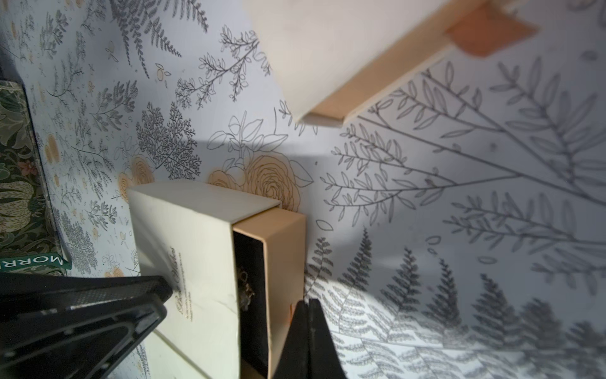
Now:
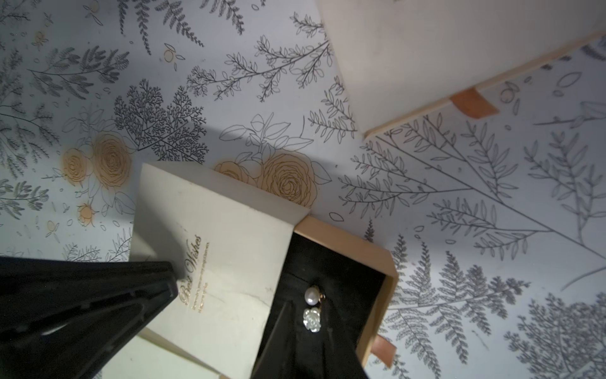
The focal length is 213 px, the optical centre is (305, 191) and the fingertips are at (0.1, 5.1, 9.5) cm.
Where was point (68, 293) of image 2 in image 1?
[51, 321]
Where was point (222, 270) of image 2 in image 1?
[196, 279]
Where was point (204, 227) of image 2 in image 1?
[173, 237]
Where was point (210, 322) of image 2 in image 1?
[200, 331]
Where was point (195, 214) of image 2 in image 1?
[164, 226]
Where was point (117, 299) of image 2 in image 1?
[100, 324]
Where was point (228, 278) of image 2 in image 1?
[202, 286]
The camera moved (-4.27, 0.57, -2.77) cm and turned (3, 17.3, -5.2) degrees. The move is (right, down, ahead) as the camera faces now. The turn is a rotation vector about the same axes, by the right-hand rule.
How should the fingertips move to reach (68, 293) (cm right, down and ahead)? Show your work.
In image 1: (51, 321)
Lens distortion: small
With the camera's turn undone = (51, 321) rotated by (-3, -17.3, 5.2) degrees = (-256, 391)
Disparity in x = -256 - 68 = -324 px
Pixels from centre = -256 - 305 = -561 px
Depth = (focal length * move right - pixels from centre * move ahead) / disparity = (213 * (-4.27) - (-561) * (-2.77)) / (-324) = (-909.51 - 1553.97) / (-324) = -2463.48 / (-324) = 7.6 cm
Right of the camera ≈ -8.5 cm
Down from the camera ≈ 3.4 cm
Offset = (right, down, depth) - fingertips = (-8.5, 3.4, 7.6) - (0.1, 5.1, 9.5) = (-8.6, -1.7, -1.9) cm
If I closed now, would that point be between the fingertips? no
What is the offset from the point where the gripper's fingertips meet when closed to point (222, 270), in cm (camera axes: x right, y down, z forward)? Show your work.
In image 1: (196, 279)
Lens distortion: small
With the camera's turn undone = (196, 279) rotated by (-3, -17.3, 5.2) degrees = (80, 301)
Disparity in x = 80 - 222 = -142 px
Pixels from centre = 80 - 305 = -225 px
Depth = (focal length * move right - pixels from centre * move ahead) / disparity = (213 * (-4.27) - (-225) * (-2.77)) / (-142) = (-909.51 - 623.25) / (-142) = -1532.76 / (-142) = 10.8 cm
Right of the camera ≈ -4.2 cm
Down from the camera ≈ 3.8 cm
Offset = (right, down, depth) - fingertips = (-4.2, 3.8, 10.8) - (0.1, 5.1, 9.5) = (-4.3, -1.3, 1.3) cm
If I closed now, would that point be between the fingertips? no
